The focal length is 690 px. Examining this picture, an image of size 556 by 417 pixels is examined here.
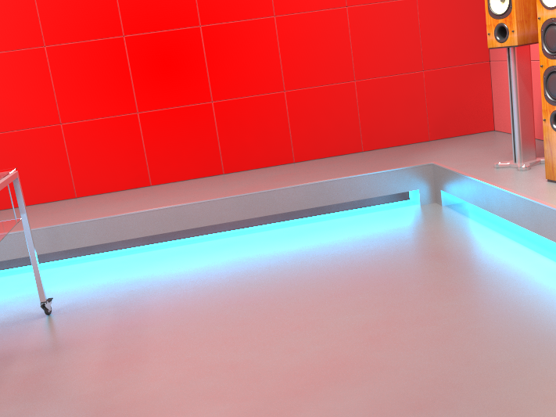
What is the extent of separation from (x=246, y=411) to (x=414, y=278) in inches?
46.5

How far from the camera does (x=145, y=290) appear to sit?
335 cm

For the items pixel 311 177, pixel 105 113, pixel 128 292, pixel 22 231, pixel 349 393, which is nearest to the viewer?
pixel 349 393

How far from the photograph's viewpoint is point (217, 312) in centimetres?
293

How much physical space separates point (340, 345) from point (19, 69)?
3.08 metres

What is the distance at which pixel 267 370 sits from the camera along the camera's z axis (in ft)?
7.64

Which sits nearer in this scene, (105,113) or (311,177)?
(311,177)

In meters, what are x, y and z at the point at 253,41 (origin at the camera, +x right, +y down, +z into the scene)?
(-0.16, -1.12, 4.65)

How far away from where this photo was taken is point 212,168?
4.78m

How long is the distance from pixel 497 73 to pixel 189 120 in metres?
2.17

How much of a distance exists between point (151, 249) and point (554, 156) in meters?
2.27

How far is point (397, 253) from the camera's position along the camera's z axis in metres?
3.37

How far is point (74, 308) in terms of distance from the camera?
323cm

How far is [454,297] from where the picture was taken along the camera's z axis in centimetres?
272

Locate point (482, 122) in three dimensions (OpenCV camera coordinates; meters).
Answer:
(1.49, -0.62, 5.01)

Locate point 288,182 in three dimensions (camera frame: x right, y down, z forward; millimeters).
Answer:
(66, -156, 4181)

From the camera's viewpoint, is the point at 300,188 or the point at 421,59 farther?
the point at 421,59

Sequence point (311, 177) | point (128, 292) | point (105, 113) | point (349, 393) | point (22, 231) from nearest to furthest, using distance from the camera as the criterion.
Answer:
point (349, 393)
point (128, 292)
point (22, 231)
point (311, 177)
point (105, 113)

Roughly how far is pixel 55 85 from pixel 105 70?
13.1 inches

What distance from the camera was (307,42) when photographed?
15.4 ft

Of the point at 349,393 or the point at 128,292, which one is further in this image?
the point at 128,292

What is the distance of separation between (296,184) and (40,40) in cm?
190

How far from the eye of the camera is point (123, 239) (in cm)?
397
